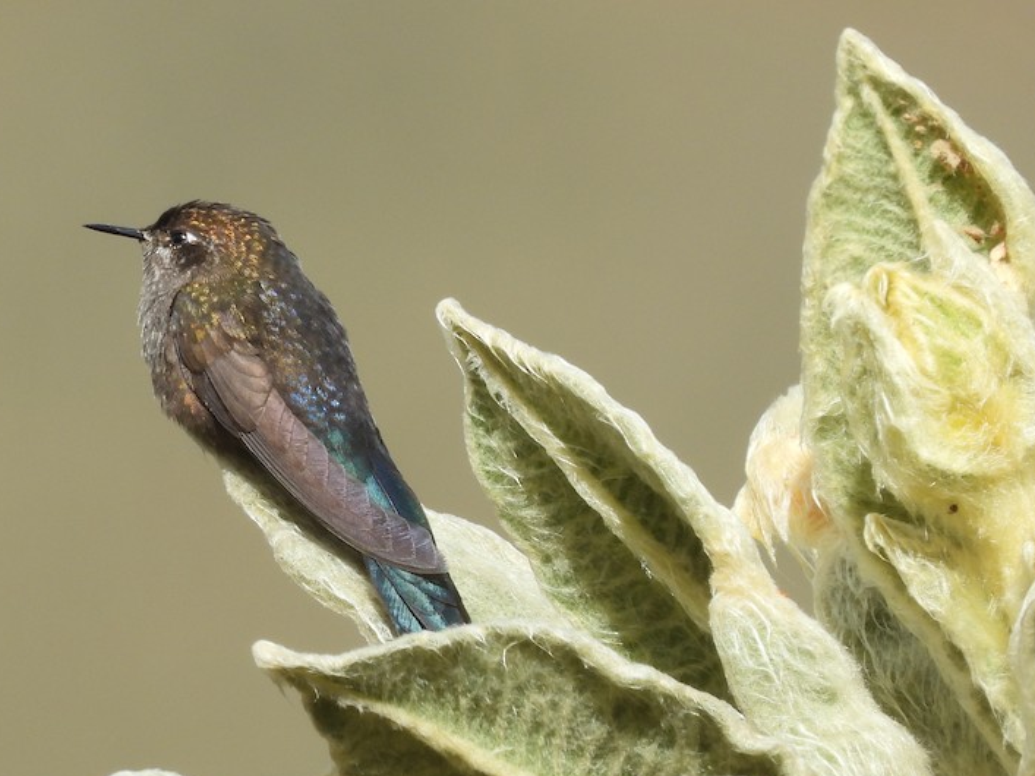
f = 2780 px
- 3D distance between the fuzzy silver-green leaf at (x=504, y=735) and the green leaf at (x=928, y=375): 3.9 inches
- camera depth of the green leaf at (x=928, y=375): 19.2 inches
